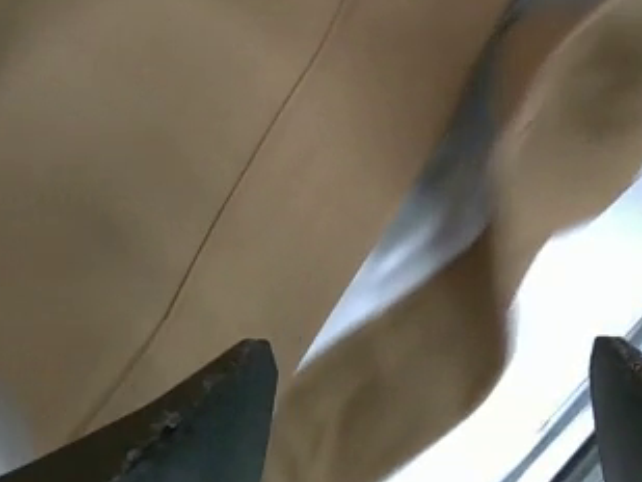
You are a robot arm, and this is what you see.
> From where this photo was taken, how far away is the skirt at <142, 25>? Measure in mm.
approx. 239 millimetres
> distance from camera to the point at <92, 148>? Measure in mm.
approx. 236 millimetres
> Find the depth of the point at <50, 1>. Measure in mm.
approx. 233 millimetres
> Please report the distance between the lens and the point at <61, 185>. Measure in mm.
approx. 234 millimetres
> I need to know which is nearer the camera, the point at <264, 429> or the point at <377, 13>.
the point at <264, 429>
